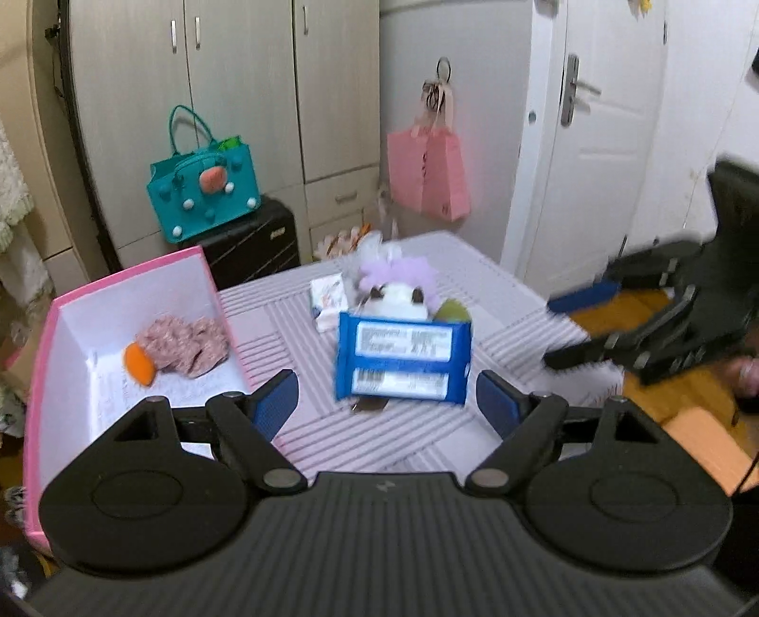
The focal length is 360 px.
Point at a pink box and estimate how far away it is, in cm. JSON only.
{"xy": [112, 322], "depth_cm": 33.4}
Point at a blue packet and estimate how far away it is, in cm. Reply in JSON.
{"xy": [393, 359], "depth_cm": 33.5}
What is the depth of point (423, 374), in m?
0.33
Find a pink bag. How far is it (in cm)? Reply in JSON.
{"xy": [425, 163], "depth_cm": 106.5}
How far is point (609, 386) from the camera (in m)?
0.34
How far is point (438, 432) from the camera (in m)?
0.31
